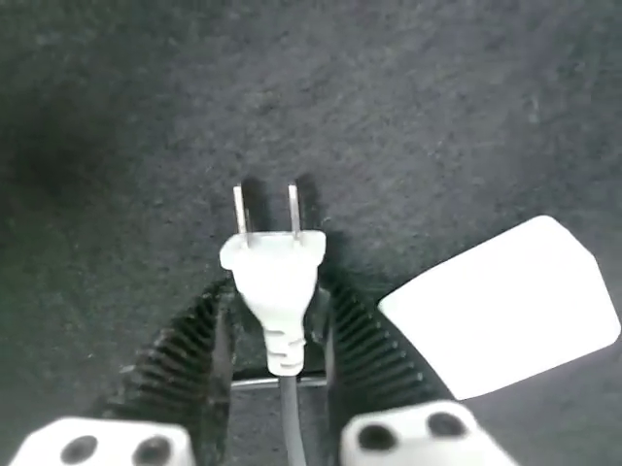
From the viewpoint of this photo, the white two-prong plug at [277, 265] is 4.1 in away.
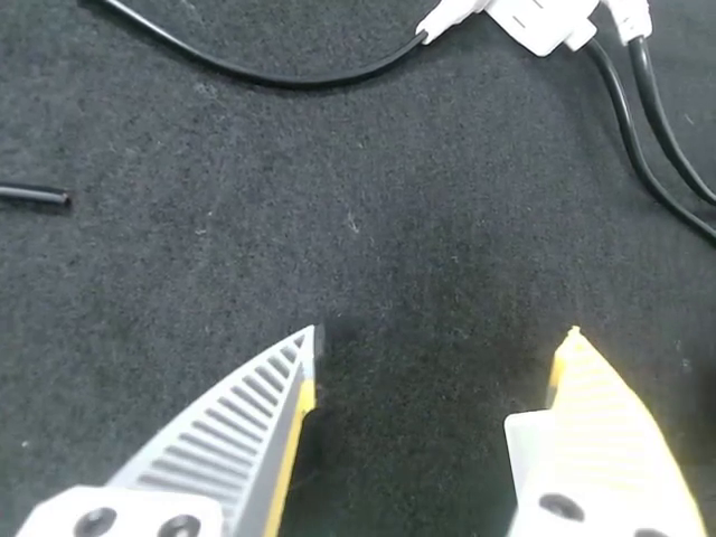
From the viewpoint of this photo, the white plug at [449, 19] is 8.2 in away.
